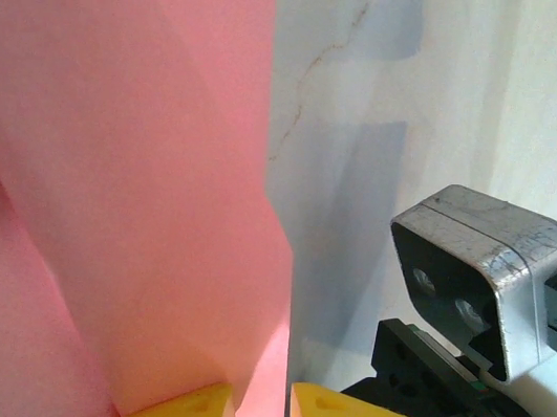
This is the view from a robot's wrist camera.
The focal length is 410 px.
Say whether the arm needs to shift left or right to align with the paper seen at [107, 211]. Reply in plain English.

To grasp the paper seen at [107, 211], the jaws have to slide left.

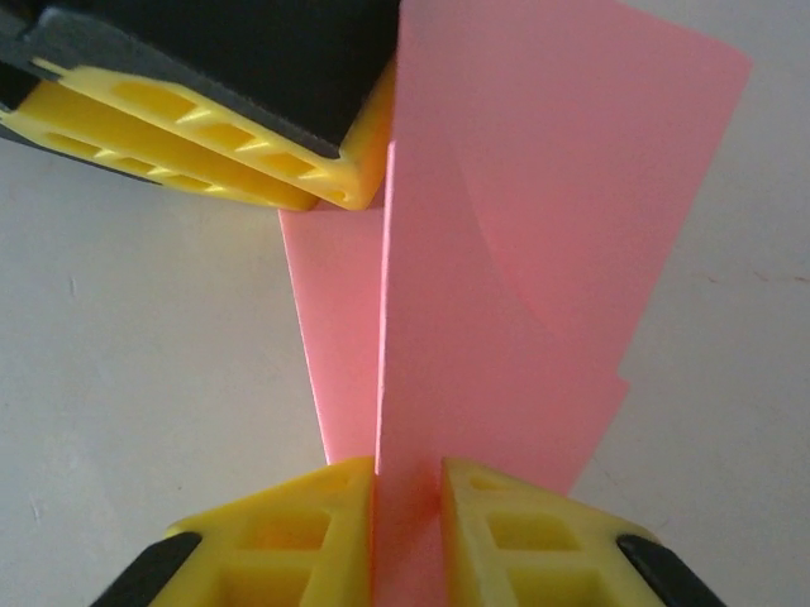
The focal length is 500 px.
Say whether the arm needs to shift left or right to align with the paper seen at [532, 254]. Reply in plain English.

To grasp the paper seen at [532, 254], the jaws have to slide right.

